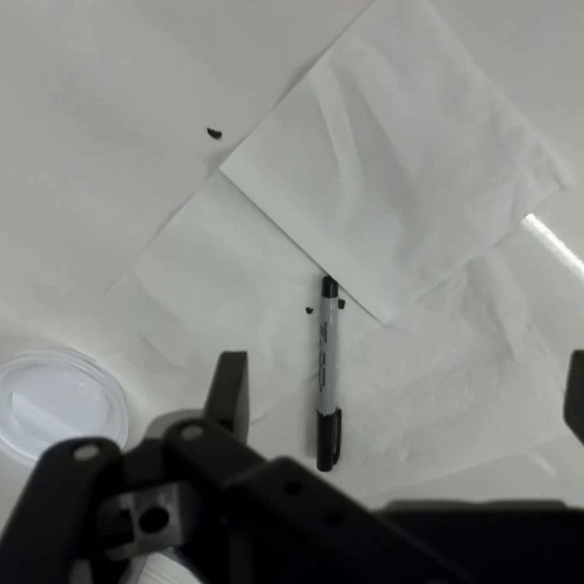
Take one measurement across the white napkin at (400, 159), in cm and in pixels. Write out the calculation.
True size ≈ 12.4 cm
Edge pixels: (309, 71), (490, 246)
Size in pixels = √((490 − 309)² + (246 − 71)²) = 252 px
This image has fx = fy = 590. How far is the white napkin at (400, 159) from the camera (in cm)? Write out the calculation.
Depth = focal length × true size / size in pixels = 590 × 12.4 / 252 = 29.0 cm
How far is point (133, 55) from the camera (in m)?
0.285
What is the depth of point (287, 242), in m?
0.319
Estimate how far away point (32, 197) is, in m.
0.327
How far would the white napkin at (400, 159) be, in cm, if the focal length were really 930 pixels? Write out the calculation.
Depth = focal length × true size / size in pixels = 930 × 12.4 / 252 = 45.8 cm
